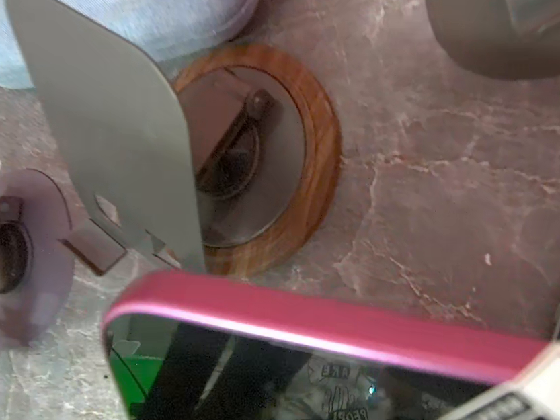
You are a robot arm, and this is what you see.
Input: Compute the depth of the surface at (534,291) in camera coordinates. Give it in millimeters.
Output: Approximately 146 mm.
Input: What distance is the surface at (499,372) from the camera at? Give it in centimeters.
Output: The surface at (499,372) sits about 5 cm away.
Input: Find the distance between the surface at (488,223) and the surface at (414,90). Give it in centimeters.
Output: Approximately 6 cm.
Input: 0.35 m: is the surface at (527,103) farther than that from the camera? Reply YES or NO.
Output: NO
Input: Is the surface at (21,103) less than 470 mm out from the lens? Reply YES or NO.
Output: YES
